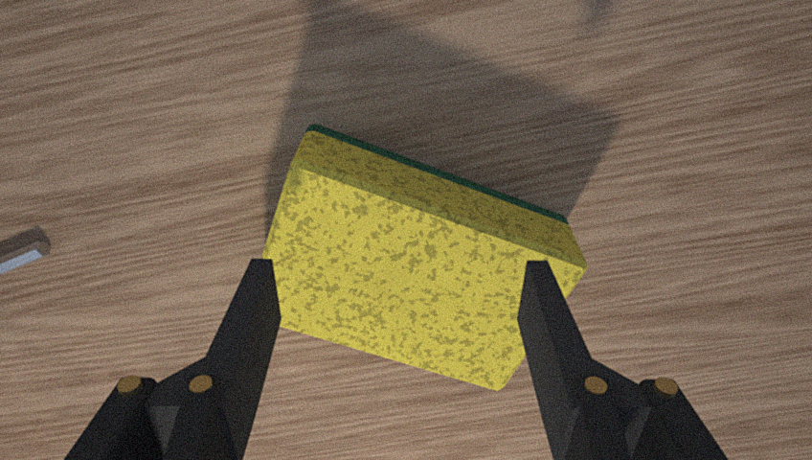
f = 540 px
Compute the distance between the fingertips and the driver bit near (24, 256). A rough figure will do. Distance from the fingertips to the driver bit near (24, 256): 7 in.
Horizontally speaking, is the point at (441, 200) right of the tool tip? Yes.
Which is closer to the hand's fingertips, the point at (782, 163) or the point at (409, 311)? Among the point at (782, 163) and the point at (409, 311), the end effector's fingertips are closer to the point at (409, 311).
